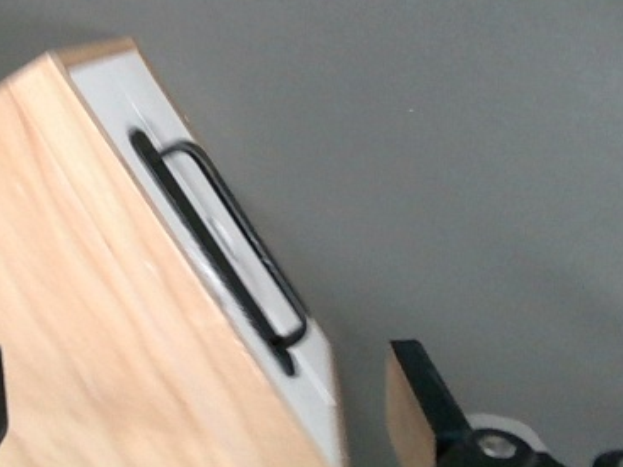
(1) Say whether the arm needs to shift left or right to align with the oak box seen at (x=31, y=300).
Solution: Left.
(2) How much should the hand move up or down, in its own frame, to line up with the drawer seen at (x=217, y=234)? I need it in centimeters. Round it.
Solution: Down 4 cm.
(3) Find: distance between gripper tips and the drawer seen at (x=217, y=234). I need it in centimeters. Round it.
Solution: 32 cm.
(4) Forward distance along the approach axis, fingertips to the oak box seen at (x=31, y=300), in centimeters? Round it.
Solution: 24 cm.
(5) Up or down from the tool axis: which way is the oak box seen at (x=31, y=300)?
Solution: Down.
